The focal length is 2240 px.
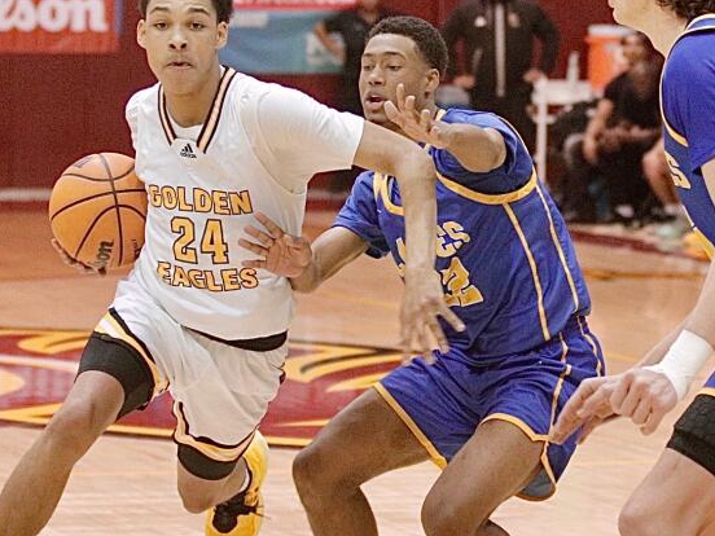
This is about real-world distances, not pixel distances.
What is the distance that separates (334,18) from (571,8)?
226 cm

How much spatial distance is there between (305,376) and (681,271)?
215 inches

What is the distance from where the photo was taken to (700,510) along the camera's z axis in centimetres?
413

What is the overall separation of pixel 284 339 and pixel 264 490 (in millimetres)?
2209

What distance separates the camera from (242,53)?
67.4ft

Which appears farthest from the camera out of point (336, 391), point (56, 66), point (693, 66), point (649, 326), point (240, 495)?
point (56, 66)

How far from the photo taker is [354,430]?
206 inches

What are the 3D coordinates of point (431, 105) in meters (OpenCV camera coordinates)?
(0.17, -0.38, 5.19)

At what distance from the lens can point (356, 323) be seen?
40.3 feet

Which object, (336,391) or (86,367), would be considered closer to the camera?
(86,367)

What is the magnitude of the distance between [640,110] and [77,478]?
33.0ft

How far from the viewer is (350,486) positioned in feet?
17.2

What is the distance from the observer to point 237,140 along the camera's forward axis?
542 cm

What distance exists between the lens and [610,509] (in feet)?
25.1

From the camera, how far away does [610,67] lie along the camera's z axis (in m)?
19.2

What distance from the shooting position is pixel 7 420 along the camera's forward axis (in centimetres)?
913

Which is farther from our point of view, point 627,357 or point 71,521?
point 627,357

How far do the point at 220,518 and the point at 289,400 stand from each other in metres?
3.50

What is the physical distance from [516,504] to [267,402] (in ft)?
7.20

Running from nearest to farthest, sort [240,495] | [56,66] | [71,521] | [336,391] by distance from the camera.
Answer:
[240,495] → [71,521] → [336,391] → [56,66]

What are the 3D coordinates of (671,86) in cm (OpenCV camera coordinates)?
(58, -34, 414)

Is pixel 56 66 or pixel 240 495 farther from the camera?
pixel 56 66

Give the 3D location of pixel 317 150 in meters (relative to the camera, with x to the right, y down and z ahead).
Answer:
(-0.09, -0.28, 5.31)
